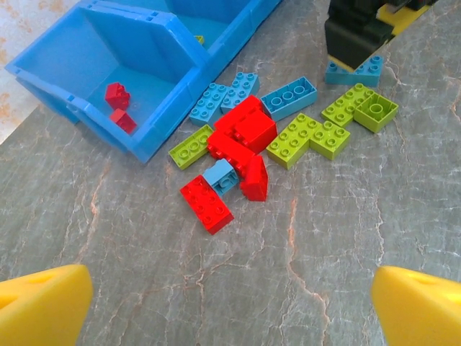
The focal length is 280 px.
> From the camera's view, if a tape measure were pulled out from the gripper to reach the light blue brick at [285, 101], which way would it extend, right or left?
right
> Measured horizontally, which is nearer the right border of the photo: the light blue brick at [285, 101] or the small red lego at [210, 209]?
the light blue brick
